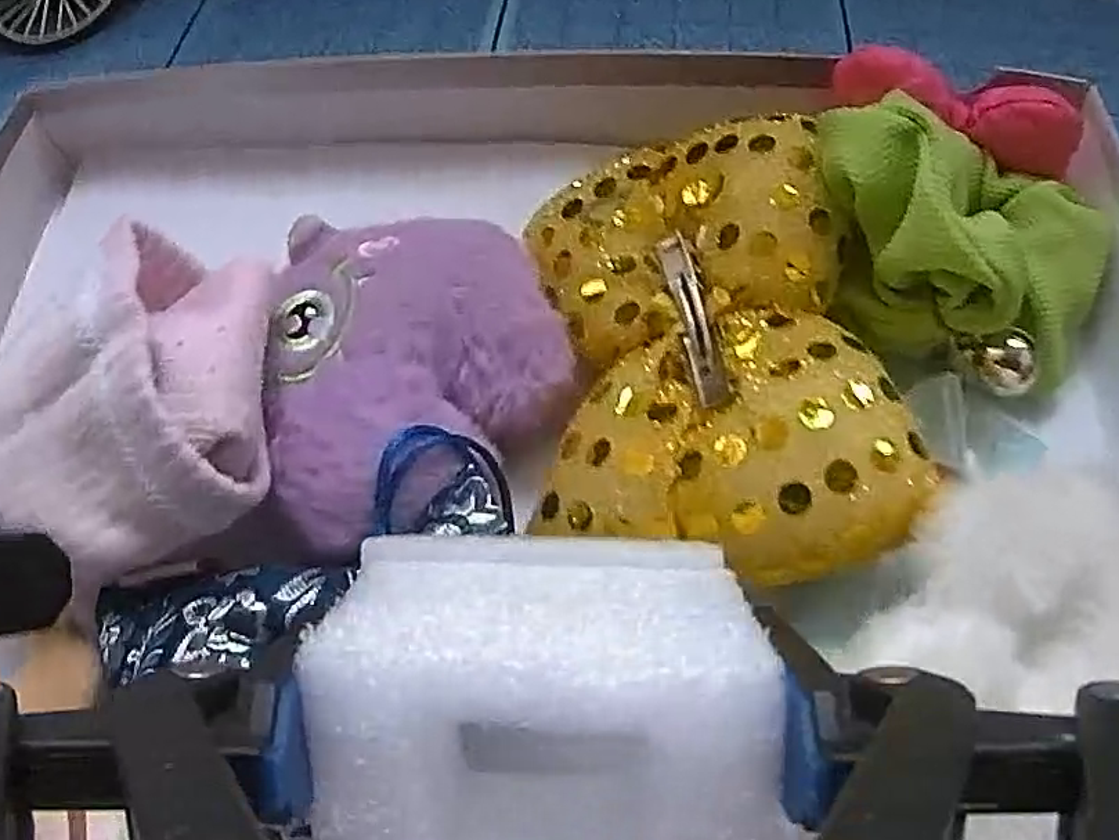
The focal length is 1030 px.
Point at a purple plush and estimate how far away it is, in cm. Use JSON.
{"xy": [419, 321], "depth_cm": 20.7}
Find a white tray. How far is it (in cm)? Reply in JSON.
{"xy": [220, 158], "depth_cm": 27.9}
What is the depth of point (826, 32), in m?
0.306
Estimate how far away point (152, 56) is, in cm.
32.2
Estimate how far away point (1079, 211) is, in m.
0.216
